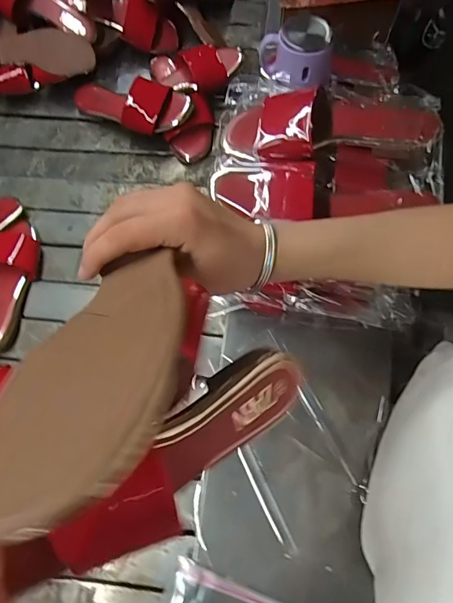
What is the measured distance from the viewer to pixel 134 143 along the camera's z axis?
0.79 meters

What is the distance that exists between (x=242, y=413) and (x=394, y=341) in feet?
1.24

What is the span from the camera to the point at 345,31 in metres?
0.81

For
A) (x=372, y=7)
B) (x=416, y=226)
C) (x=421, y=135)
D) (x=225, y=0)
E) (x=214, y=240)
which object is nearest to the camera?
(x=214, y=240)

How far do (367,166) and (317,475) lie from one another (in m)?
0.39

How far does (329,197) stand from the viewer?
45.2 cm

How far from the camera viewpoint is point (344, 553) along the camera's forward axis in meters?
0.52

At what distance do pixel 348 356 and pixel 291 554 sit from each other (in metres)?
0.27

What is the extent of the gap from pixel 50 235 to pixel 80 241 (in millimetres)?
55

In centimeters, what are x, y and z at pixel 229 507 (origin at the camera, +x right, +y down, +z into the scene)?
(0.4, 26.1, 53.8)

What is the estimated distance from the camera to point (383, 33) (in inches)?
31.79

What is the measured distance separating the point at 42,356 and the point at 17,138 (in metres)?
0.77

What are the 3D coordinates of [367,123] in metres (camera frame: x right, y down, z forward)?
(0.155, -0.195, 0.465)

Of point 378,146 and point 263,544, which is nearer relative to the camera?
point 378,146

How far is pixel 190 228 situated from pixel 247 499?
1.364 ft

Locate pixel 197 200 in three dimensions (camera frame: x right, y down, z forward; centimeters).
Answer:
(-1.8, -6.3, 26.2)

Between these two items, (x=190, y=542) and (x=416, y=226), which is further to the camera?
(x=190, y=542)

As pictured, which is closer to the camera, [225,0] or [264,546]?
[264,546]

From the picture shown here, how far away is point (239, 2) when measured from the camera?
35.28 inches

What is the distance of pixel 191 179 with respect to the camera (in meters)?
0.76

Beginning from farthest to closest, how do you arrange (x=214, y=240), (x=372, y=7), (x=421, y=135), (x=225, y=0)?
(x=225, y=0) > (x=372, y=7) > (x=421, y=135) > (x=214, y=240)

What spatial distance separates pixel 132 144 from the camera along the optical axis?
789 mm

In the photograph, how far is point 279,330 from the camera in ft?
2.01
